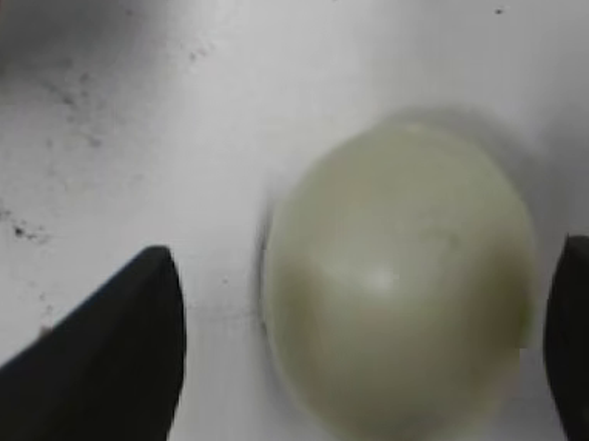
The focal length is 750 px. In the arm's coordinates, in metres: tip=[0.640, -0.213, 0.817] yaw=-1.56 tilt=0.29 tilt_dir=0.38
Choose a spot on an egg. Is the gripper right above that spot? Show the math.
Egg: at (398, 284)
Where the gripper would land: (367, 306)
Error right in the image ≈ 0.005 m
Error up in the image ≈ 0.005 m
Image right, in the arm's axes = (cos(yaw), sin(yaw)) = (cos(-1.56), sin(-1.56)) = (0.011, -1.000)
Image up, in the arm's axes = (-sin(yaw), cos(yaw)) = (1.000, 0.011)
Move = error right × image right + error up × image up = 0.005 × (0.011, -1.000) + 0.005 × (1.000, 0.011) = (0.005, -0.005) m
Goal = tip + move = (0.640, -0.213) + (0.005, -0.005) = (0.645, -0.218) m
Length of the move = √(0.005² + (-0.005)²) = 0.007 m
Lined up (within 0.02 m)? 0.007 < 0.02, so yes
